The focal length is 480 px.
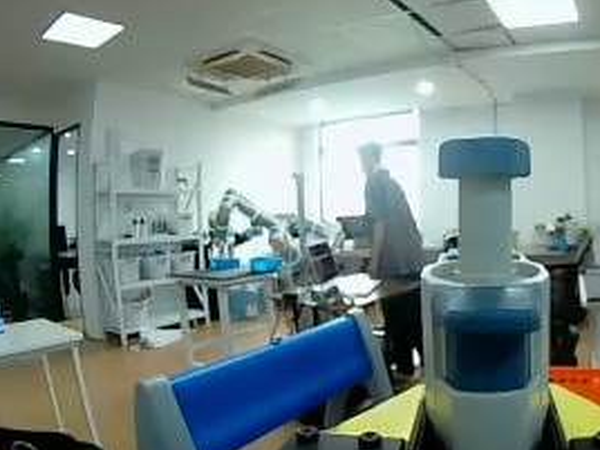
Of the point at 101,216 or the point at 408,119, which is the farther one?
the point at 408,119

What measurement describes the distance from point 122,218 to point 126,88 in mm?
1374

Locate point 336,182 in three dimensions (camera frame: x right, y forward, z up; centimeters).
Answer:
(50.3, 650.3, 57.5)

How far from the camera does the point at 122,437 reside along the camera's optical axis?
2385 mm

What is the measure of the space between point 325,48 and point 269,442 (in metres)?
3.22

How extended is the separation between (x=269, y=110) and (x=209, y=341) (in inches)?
117.51

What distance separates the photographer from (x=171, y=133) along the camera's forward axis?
209.22 inches

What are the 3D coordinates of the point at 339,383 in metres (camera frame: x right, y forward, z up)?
(0.033, 0.473, -0.162)

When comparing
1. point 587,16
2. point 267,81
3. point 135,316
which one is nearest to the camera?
point 587,16

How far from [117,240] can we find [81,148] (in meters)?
1.15

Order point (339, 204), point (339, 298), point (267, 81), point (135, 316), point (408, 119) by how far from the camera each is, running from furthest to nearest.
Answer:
point (339, 204), point (408, 119), point (267, 81), point (135, 316), point (339, 298)

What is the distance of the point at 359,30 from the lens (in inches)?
142.15

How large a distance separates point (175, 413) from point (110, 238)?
4.68 m

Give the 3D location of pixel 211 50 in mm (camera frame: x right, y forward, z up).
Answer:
(-886, 4051, 1504)

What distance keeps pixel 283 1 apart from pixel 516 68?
7.784 ft

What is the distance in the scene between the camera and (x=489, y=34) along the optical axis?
3525 millimetres

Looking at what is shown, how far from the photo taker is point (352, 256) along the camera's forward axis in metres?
5.86

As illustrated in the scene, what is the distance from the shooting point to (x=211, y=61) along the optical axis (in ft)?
14.30

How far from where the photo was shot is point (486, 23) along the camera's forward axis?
10.783ft

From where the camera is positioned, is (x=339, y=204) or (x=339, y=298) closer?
(x=339, y=298)

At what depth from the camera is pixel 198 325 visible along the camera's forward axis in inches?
197.93

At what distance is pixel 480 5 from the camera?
9.765ft

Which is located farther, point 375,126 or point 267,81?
point 375,126
